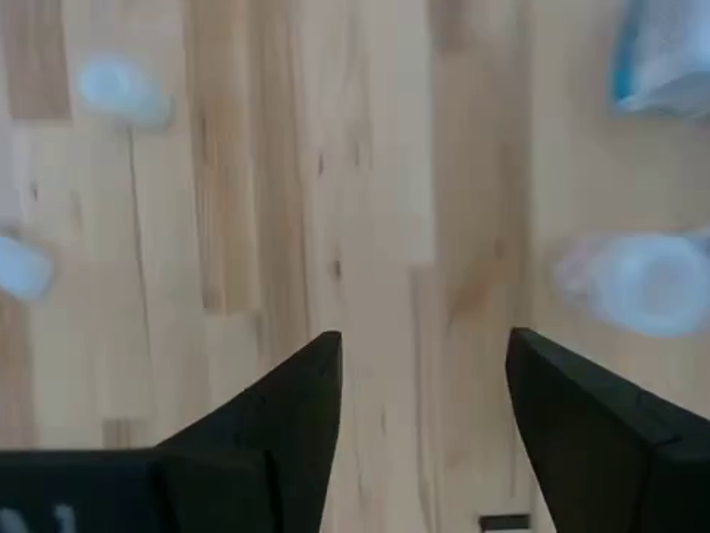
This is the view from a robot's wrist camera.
how far in front of the tool tip is the small bottle at (119, 91), along the approach
Give it in centimeters.
21
how far in front of the tool tip is the white bottle at (0, 259), along the approach
Give it in centimeters.
22
Relative to the gripper's current aim, how far over and up or down is the small bottle at (119, 91), in centimeters? Use signs: + is right and down.
-17, -6
Is the target, the white bottle at (0, 259), left or right of where the fingers are?
left
